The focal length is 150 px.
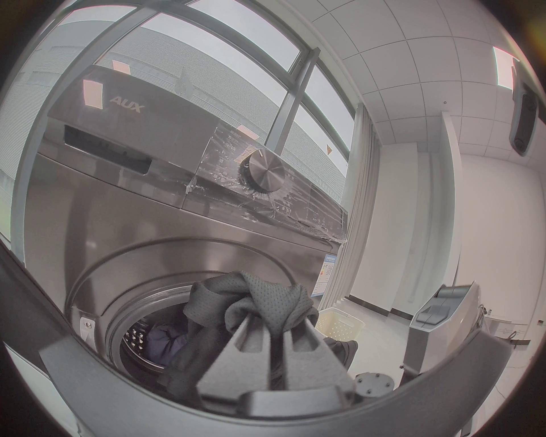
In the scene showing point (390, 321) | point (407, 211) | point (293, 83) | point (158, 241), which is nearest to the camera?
point (158, 241)

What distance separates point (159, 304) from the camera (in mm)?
139

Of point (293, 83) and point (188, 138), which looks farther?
point (293, 83)

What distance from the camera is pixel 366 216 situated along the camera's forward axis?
2017 millimetres

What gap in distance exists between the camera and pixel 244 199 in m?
0.18

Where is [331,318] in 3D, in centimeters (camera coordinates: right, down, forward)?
(38.7, 67.0, 82.4)

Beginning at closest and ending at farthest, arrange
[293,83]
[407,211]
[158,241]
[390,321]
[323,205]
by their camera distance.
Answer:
1. [158,241]
2. [323,205]
3. [293,83]
4. [390,321]
5. [407,211]

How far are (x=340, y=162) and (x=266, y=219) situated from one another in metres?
1.97

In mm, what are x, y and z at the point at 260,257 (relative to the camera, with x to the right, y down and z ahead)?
(-19, 62, 224)

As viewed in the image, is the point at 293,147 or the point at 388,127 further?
the point at 388,127

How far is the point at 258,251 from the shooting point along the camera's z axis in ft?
0.71

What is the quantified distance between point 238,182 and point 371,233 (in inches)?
103.14

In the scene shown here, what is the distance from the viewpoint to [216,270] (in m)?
0.19

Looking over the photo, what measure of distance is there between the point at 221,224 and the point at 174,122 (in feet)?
0.42

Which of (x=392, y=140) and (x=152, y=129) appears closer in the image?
(x=152, y=129)

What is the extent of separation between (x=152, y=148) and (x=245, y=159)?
0.11 m

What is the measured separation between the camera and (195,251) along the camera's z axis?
0.548ft

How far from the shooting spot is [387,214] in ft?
6.71

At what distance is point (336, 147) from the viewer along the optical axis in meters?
1.69

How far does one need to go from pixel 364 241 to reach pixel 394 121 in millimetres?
2059

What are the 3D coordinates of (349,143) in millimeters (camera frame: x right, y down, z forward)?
(1110, -1073, 1843)

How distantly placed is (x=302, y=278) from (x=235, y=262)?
0.15 m

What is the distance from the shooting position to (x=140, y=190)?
11.7 centimetres
